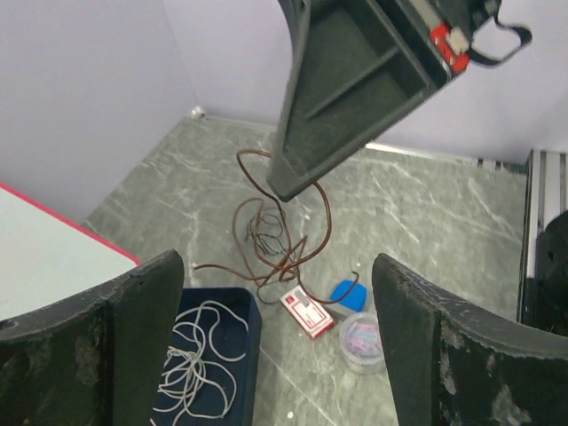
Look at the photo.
| the navy tray located at (236, 342) left/right from fingers | Left by 0.07 metres |
| fingertips to the navy tray located at (236, 342) along approach axis | 0.11 metres |
